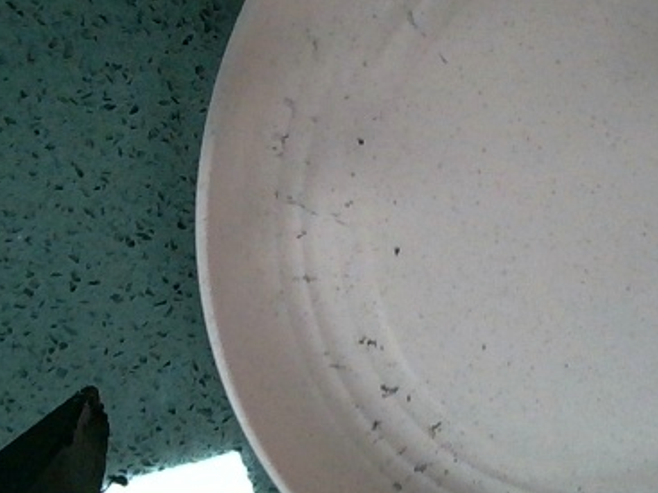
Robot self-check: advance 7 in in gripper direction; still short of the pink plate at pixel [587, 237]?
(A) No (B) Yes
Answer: A
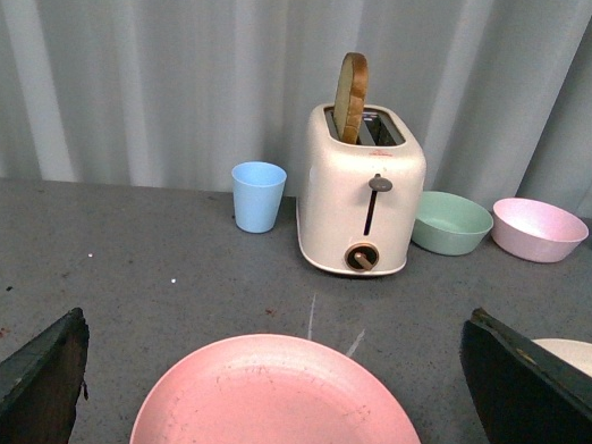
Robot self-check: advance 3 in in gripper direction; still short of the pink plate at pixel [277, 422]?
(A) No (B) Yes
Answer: B
